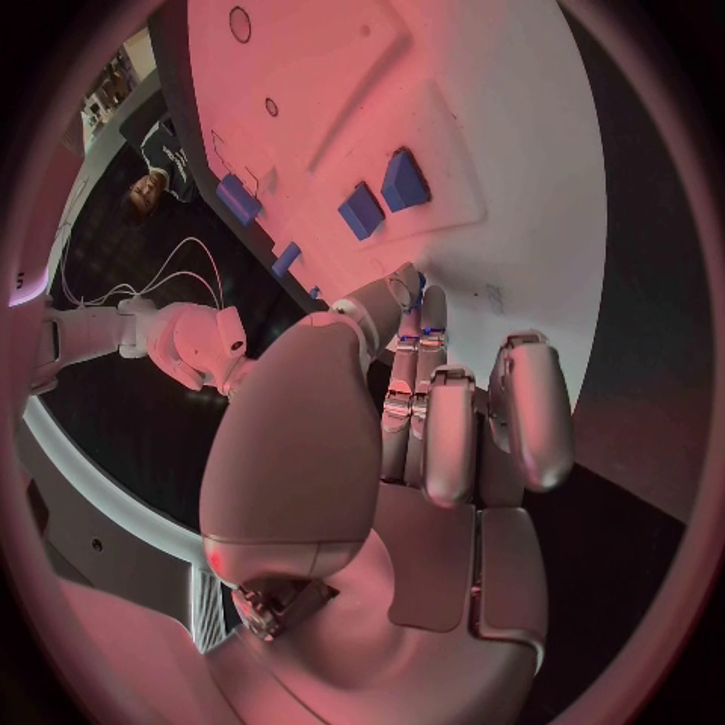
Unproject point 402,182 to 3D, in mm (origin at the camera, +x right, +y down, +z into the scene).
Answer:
(15, -60, 72)

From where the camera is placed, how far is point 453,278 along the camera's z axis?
0.124m

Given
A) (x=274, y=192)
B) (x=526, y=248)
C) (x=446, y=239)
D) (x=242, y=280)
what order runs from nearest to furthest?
(x=526, y=248)
(x=446, y=239)
(x=274, y=192)
(x=242, y=280)

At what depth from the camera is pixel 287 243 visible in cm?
25.9

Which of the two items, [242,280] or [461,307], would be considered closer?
[461,307]

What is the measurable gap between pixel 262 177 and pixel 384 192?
142 mm

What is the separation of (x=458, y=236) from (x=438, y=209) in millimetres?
18

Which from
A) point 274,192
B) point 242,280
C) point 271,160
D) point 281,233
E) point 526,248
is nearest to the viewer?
point 526,248

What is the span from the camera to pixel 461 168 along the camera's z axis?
6.3 cm

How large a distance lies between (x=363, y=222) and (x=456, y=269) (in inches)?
2.39

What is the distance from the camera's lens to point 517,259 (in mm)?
79

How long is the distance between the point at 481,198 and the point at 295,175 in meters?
0.144

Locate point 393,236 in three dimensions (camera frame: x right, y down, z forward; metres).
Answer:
(0.017, -0.065, 0.122)

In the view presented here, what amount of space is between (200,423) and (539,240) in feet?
4.070

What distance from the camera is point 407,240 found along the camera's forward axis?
0.410 ft

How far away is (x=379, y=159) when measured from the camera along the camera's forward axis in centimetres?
8.2

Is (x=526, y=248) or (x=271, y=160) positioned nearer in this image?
(x=526, y=248)

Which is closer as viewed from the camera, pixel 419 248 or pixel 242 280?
pixel 419 248

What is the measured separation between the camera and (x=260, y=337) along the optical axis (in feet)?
3.057

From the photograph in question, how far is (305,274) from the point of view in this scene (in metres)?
0.309

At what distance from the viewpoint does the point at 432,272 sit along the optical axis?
0.135 m

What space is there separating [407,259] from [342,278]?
0.405 feet

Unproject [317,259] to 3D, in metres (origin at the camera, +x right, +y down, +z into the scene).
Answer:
(-0.060, -0.106, 0.242)
